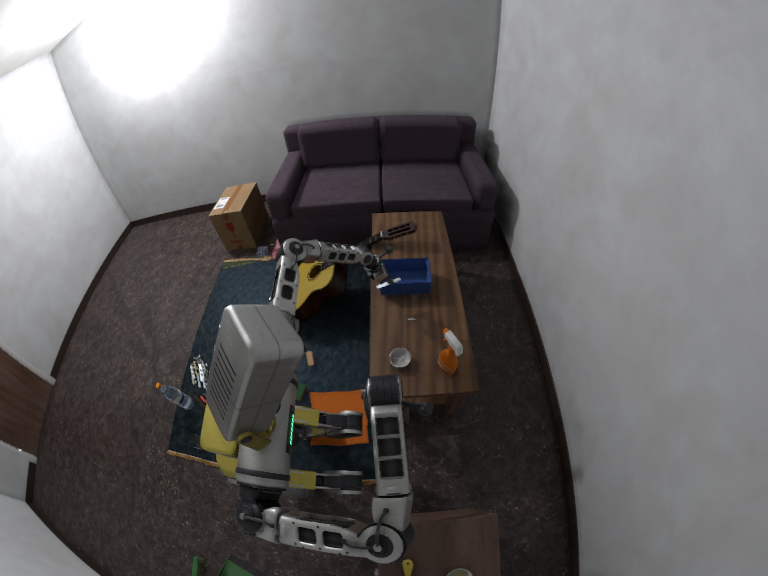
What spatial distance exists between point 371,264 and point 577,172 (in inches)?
41.36

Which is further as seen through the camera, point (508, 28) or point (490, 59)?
point (490, 59)

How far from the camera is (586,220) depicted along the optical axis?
1.075 m

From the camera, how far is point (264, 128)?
2.105 metres

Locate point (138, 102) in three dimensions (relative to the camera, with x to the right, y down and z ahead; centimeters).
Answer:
(-227.0, -171.5, 162.7)

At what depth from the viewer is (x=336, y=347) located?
1702 mm

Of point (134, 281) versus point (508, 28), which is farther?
point (134, 281)

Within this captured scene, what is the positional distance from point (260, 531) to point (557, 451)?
1.495 m

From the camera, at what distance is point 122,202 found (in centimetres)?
246.1

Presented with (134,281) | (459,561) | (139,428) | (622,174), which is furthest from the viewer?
(134,281)

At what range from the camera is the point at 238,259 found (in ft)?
7.253

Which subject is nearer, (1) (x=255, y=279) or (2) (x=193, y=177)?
(1) (x=255, y=279)

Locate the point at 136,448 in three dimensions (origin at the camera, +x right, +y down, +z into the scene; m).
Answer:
(-1.639, 1.063, 1.233)

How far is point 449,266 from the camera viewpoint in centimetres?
144.4

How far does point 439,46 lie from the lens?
161.1cm

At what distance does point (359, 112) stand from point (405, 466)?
237.8 cm

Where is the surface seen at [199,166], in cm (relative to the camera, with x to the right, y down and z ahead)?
(-181.2, -119.3, 230.7)

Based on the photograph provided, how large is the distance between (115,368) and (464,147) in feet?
10.915

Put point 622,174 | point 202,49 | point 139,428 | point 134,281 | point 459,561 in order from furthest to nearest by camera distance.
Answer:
1. point 134,281
2. point 202,49
3. point 139,428
4. point 622,174
5. point 459,561

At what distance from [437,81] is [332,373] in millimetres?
2210

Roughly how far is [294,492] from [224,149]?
2.698 m

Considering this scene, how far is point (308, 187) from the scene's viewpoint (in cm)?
198.0

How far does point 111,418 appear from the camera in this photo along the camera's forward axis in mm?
1332
